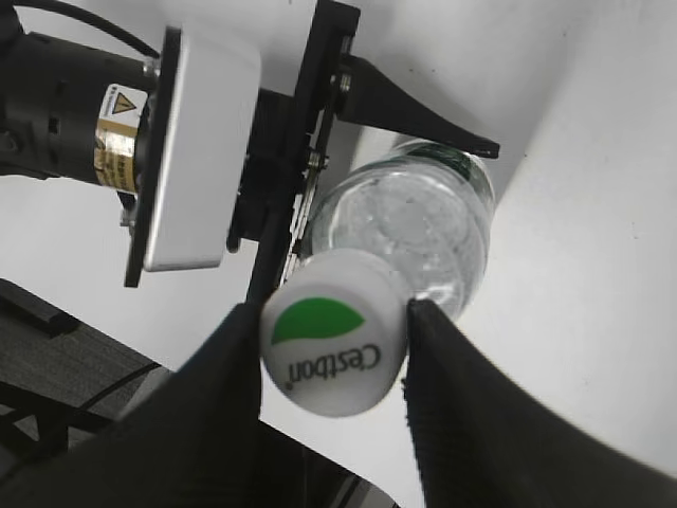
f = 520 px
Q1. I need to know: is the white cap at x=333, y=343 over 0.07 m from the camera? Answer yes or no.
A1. yes

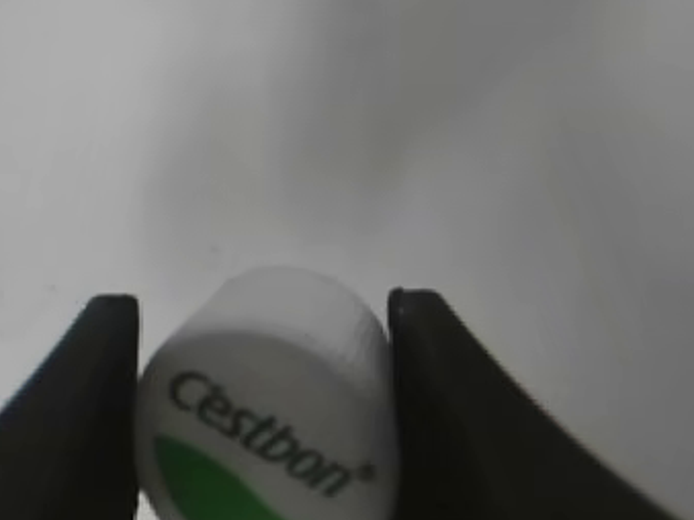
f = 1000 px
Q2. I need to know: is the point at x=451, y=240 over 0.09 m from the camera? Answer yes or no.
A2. yes

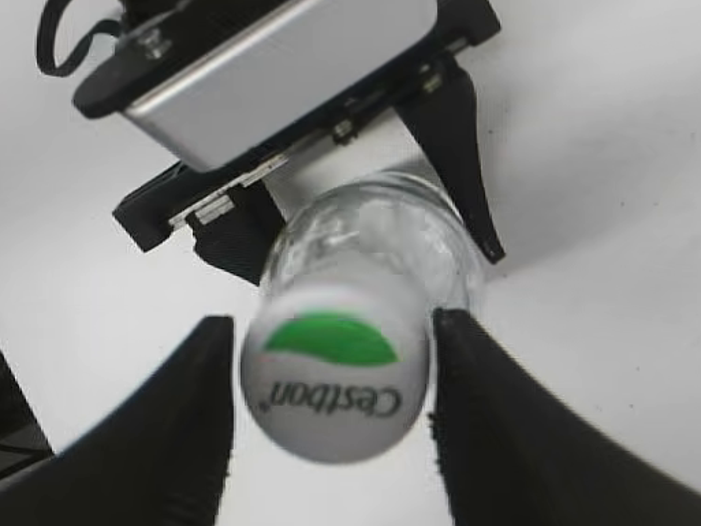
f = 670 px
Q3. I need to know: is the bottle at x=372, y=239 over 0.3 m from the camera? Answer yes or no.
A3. no

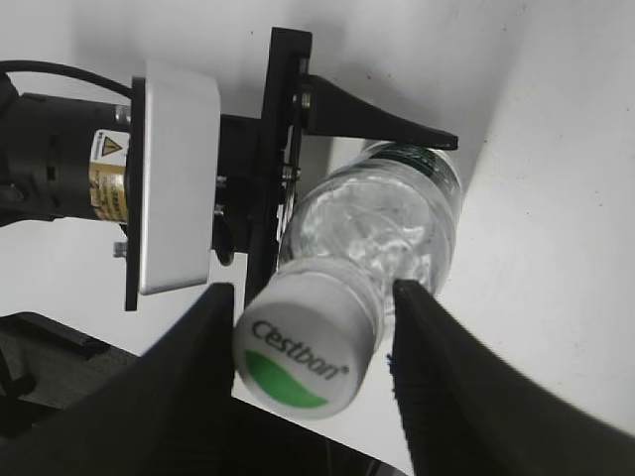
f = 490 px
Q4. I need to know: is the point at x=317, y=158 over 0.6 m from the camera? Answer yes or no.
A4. no

